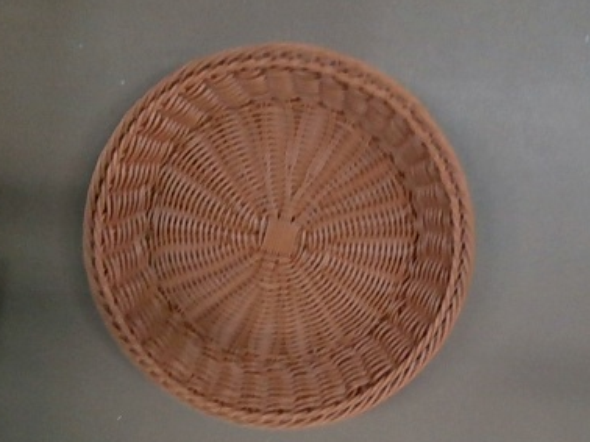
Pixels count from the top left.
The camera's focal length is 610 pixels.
1. how wide the basket at pixel (281,216) is?
290mm.
2. distance from camera to the basket at pixel (281,216)?
491mm.
